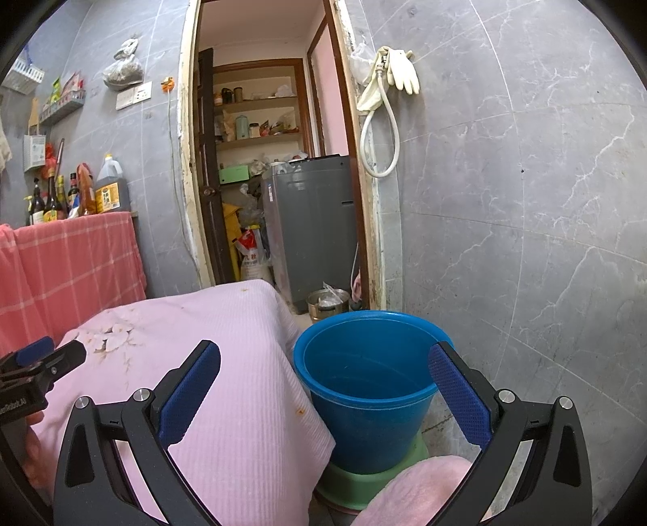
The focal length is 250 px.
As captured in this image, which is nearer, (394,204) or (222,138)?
(394,204)

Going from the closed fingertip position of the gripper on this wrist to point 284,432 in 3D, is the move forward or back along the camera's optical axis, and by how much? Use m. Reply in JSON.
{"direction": "forward", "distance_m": 0.063}

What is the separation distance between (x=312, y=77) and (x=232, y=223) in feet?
4.822

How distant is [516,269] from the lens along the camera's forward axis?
0.496 metres

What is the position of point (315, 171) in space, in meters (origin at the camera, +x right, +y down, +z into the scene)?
(-0.030, -0.526, 1.265)

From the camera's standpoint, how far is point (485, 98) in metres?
0.435

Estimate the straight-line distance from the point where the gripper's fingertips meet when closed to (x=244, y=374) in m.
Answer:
0.141

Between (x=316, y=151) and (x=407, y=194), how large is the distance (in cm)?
132.0

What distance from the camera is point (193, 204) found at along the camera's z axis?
813mm

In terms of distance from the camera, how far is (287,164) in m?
1.206

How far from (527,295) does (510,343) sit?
6.09 inches

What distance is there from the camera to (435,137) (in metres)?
0.683

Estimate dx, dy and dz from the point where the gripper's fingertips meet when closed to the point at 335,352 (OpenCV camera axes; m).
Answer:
(0.028, 0.134, 0.367)

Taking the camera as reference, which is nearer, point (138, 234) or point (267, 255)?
point (138, 234)

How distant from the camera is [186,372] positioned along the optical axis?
7.8 centimetres

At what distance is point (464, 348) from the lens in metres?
0.736

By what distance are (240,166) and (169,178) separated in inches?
47.17

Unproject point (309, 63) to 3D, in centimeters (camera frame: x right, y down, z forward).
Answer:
(-10.7, -187.6, 169.0)

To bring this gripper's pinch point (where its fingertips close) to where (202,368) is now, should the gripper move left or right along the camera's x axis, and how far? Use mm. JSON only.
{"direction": "left", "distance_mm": 49}

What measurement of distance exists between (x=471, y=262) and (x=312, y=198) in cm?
88.3

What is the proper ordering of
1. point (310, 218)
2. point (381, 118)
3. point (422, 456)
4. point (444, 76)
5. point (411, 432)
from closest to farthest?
point (411, 432) → point (422, 456) → point (444, 76) → point (381, 118) → point (310, 218)

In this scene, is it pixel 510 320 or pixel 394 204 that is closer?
pixel 510 320

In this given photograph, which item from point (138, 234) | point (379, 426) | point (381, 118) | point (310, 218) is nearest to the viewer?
point (379, 426)

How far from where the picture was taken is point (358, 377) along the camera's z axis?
52.8cm

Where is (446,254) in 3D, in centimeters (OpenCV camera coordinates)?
(43.3, -5.2, 77.9)

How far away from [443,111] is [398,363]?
75.0 cm

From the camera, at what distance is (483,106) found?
17.89 inches
